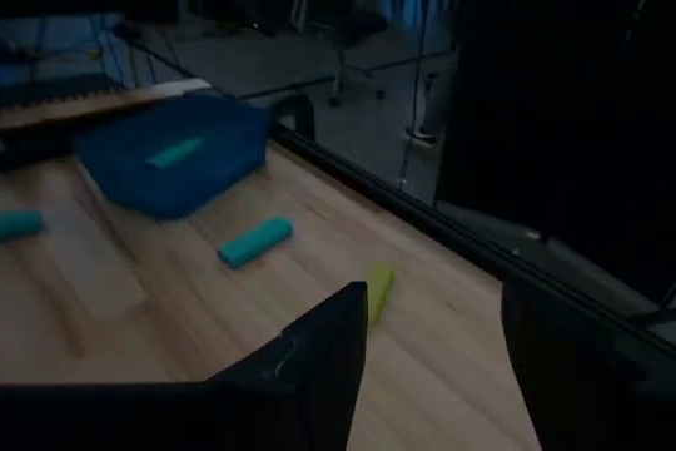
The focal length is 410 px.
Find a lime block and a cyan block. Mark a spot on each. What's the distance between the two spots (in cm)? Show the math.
Lime block: at (378, 291), depth ~ 36.4 cm
Cyan block: at (256, 241), depth ~ 40.2 cm
Gap in the image plane ~ 13.1 cm
Depth gap = 40.2 - 36.4 = 3.8 cm
Straight-line distance = sqrt(gap in the image plane**2 + depth gap**2) = sqrt(13.1**2 + 3.8**2) = 13.6 cm
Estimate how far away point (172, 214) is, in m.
0.429
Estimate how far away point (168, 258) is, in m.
0.389
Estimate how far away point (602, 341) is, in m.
0.071
